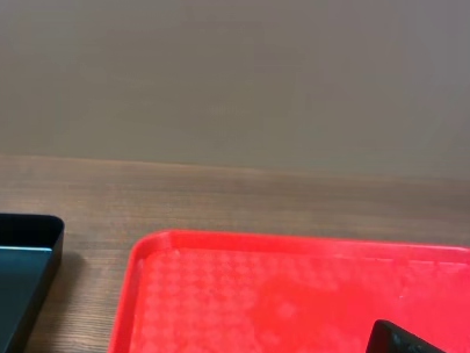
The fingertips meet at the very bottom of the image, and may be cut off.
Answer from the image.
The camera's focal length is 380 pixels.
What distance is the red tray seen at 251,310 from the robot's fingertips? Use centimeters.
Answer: 25.7 cm
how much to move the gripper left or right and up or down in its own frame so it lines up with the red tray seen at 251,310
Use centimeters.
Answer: right by 6.4 cm; down by 15.8 cm
